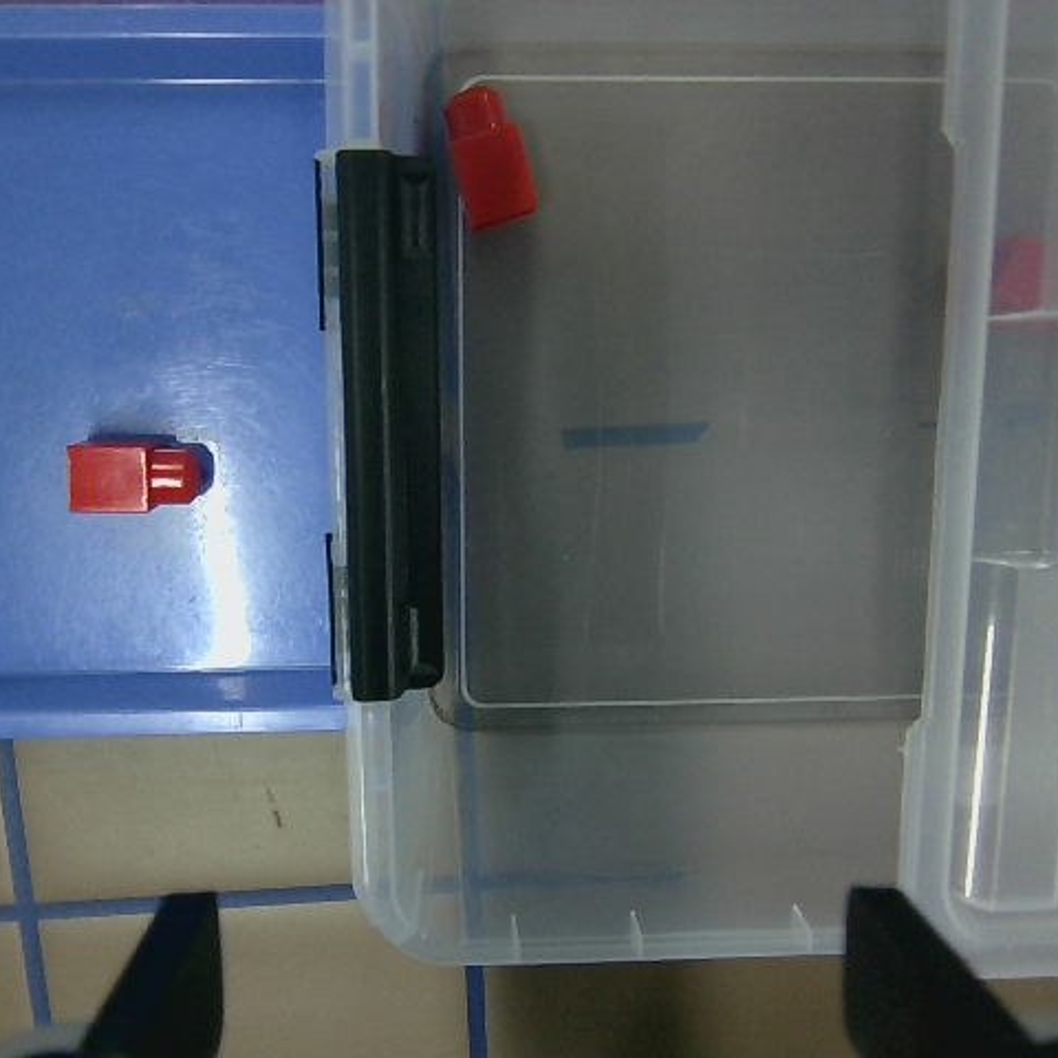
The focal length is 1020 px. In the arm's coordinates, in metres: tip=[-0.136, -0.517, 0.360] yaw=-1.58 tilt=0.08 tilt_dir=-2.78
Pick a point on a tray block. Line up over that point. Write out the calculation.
Tray block: at (128, 474)
Spot straight below the gripper: (463, 518)
Offset right in the picture ≈ -0.157 m
Offset up in the picture ≈ 0.028 m
Picture right, in the arm's axes = (cos(yaw), sin(yaw)) = (cos(-1.58), sin(-1.58)) = (-0.009, -1.000)
Picture up, in the arm's axes = (-sin(yaw), cos(yaw)) = (1.000, -0.009)
Move = offset right × picture right + offset up × picture up = -0.157 × (-0.009, -1.000) + 0.028 × (1.000, -0.009) = (0.029, 0.157) m
New position = tip + move = (-0.136, -0.517) + (0.029, 0.157) = (-0.107, -0.360) m
Length of the move = √(0.029² + 0.157²) = 0.160 m
Lined up to begin with (within 0.02 m)? 0.160 ≥ 0.02, so no
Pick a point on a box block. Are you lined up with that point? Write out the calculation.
Box block: at (492, 153)
Spot straight below the gripper: (463, 518)
Offset right in the picture ≈ 0.013 m
Offset up in the picture ≈ 0.169 m
Picture right, in the arm's axes = (cos(yaw), sin(yaw)) = (cos(-1.58), sin(-1.58)) = (-0.009, -1.000)
Picture up, in the arm's axes = (-sin(yaw), cos(yaw)) = (1.000, -0.009)
Move = offset right × picture right + offset up × picture up = 0.013 × (-0.009, -1.000) + 0.169 × (1.000, -0.009) = (0.169, -0.015) m
New position = tip + move = (-0.136, -0.517) + (0.169, -0.015) = (0.033, -0.532) m
Length of the move = √(0.169² + (-0.015)²) = 0.170 m
Lined up (within 0.02 m)? 0.170 ≥ 0.02, so no
